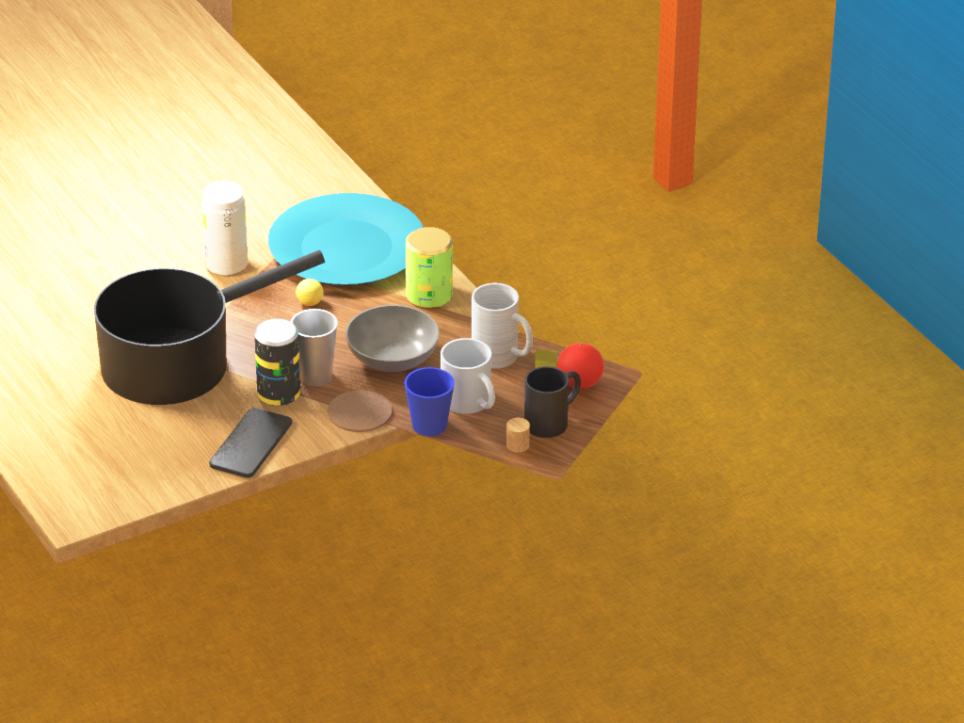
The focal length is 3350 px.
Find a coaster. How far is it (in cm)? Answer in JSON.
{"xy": [360, 410], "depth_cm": 507.5}
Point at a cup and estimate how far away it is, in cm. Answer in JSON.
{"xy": [429, 399], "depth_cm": 497.8}
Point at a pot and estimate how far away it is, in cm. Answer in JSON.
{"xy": [171, 330], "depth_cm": 523.3}
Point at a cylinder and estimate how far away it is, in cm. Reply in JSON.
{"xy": [518, 435], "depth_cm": 498.5}
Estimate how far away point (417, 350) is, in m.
5.194
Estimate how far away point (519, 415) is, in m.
5.075
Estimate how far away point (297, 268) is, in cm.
515.0
